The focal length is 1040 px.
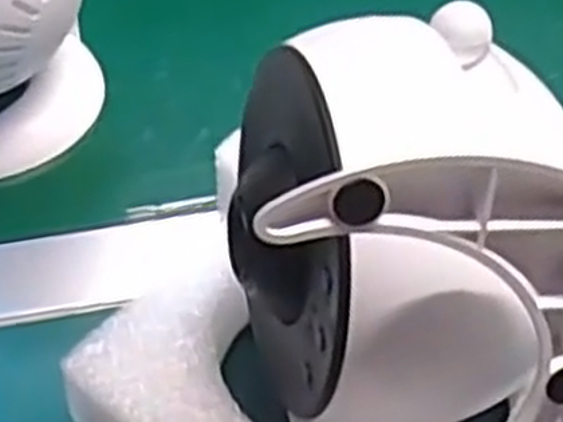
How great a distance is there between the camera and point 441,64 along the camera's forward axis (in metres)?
0.272

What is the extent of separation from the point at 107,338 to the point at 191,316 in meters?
0.028

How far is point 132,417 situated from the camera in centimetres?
31.2

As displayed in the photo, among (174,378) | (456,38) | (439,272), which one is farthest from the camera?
(174,378)

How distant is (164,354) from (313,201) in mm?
127

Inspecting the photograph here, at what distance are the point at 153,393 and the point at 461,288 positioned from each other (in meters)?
0.113

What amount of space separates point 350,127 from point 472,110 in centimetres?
3.5

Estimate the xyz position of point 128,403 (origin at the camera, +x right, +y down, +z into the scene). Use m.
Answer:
(-0.047, 0.059, 0.315)

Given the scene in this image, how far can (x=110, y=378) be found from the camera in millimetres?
320

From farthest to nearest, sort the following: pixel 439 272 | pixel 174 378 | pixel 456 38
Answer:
pixel 174 378
pixel 456 38
pixel 439 272

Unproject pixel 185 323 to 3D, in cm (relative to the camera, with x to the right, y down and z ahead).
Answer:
(-3.1, 3.7, 33.6)

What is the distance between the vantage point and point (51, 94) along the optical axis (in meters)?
0.467

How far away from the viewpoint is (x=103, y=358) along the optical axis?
0.325m

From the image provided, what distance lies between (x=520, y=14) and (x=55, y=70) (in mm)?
1261

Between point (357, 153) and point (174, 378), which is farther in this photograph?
point (174, 378)

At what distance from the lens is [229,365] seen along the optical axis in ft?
1.064

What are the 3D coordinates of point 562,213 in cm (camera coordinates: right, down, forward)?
(5.9, 0.1, 23.0)

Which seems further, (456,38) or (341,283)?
(456,38)

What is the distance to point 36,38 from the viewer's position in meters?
0.402

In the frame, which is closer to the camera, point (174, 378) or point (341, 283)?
point (341, 283)

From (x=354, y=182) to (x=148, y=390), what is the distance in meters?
0.132

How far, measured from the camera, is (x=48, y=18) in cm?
40.5

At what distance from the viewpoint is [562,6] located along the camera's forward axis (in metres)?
1.617
